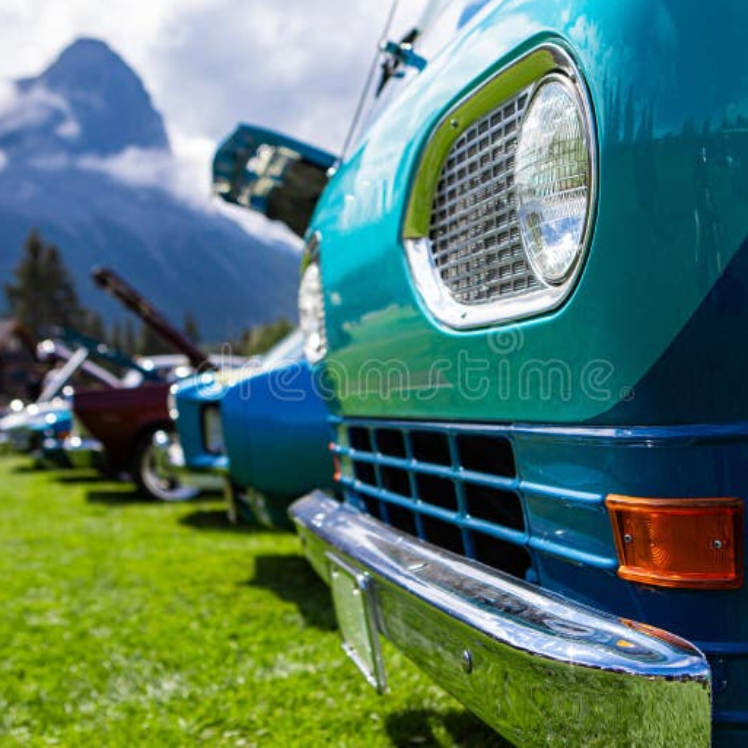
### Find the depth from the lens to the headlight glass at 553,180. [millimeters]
853 millimeters

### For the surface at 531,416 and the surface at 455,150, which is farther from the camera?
the surface at 455,150

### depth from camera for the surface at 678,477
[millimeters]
756 millimeters

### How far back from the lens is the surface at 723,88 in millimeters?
733 millimeters

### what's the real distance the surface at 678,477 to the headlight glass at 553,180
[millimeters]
261 millimeters

